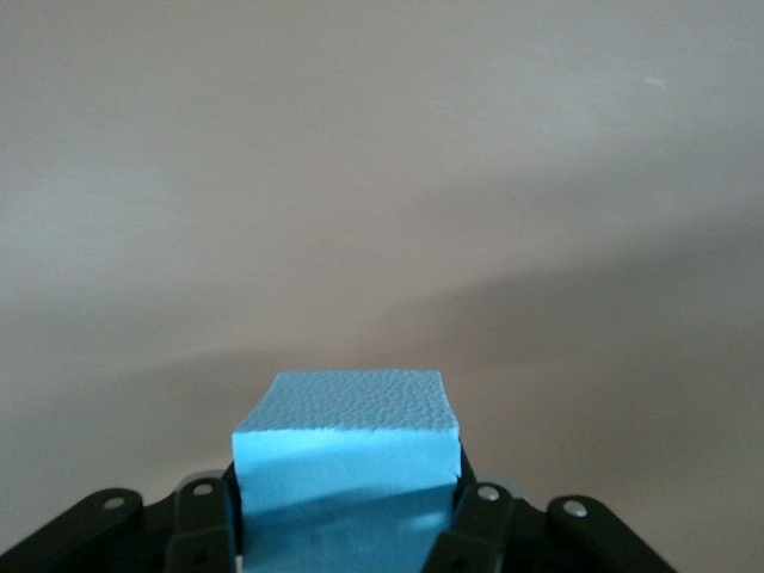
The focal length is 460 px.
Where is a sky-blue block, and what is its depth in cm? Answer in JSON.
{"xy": [349, 468], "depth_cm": 12.1}
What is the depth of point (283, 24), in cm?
27.9
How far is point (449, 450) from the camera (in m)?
0.12
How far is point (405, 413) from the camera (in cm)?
13.4
